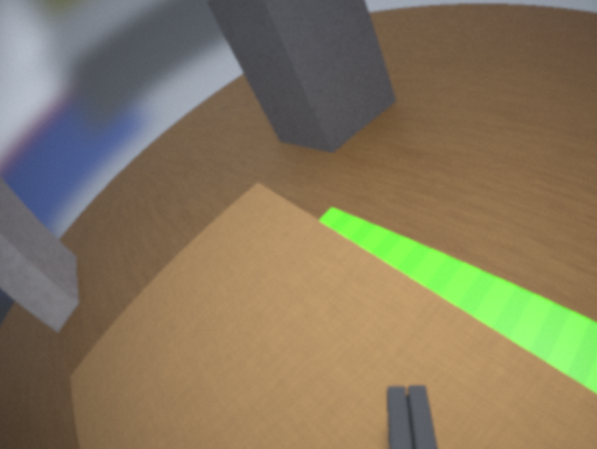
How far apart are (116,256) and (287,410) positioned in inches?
92.48

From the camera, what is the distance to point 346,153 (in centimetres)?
161.0

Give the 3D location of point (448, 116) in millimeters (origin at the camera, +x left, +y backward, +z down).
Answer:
(-728, -1489, -569)

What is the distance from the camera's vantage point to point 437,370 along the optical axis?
0.477 ft

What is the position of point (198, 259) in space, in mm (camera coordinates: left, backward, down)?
(99, -314, 32)

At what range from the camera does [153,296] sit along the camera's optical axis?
1.021ft

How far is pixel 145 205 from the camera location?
246.5cm

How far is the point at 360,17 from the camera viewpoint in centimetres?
145.7

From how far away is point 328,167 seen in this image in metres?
1.590

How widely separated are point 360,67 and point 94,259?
2350mm

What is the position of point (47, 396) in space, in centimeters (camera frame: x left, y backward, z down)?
(168.2, -149.9, 98.3)

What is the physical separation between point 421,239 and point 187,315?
919 millimetres

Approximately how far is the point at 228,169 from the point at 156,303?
1898 millimetres

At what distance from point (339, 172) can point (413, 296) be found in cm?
137.3

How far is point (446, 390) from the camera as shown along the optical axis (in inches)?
5.35

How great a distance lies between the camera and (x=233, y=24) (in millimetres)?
1447

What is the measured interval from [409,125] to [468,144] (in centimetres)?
37.3

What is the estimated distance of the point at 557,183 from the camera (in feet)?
3.008
